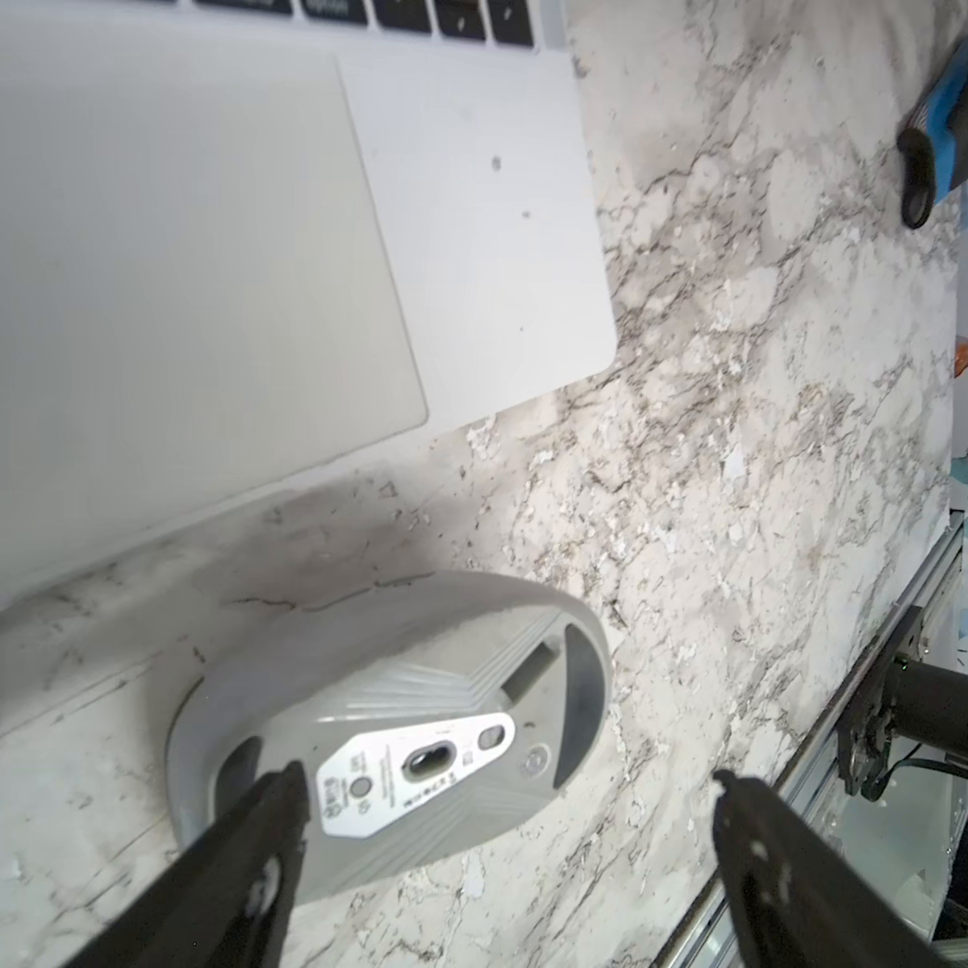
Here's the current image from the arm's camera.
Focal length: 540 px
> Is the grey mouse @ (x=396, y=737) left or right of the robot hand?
left
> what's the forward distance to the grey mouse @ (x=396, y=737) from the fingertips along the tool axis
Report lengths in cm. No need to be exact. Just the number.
2
